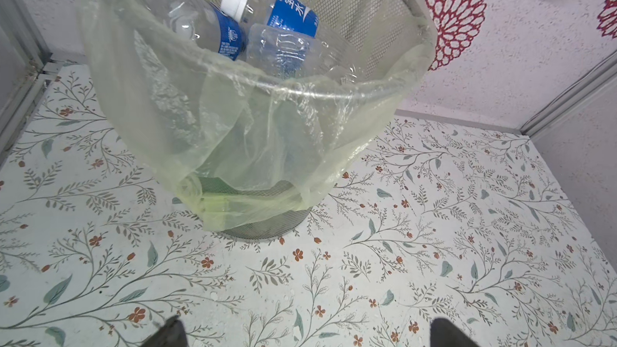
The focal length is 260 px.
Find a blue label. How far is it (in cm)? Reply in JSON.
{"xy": [291, 17], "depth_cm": 25.0}
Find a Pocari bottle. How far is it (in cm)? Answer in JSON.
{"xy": [183, 10], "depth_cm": 22.9}
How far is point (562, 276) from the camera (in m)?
0.492
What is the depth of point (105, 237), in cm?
33.2
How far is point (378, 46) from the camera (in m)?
0.269
